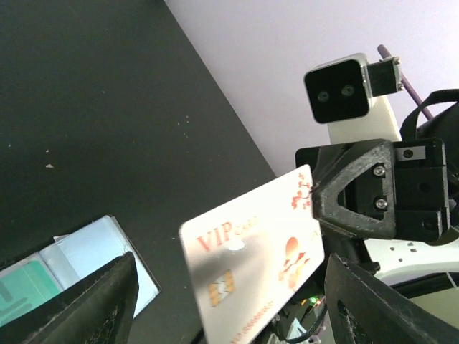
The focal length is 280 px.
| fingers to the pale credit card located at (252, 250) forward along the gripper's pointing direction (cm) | 1.3 |
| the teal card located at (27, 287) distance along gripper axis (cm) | 7.8 |
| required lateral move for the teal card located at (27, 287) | left |
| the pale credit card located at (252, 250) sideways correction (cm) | 0.8 right |
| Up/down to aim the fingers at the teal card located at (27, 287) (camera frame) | down |
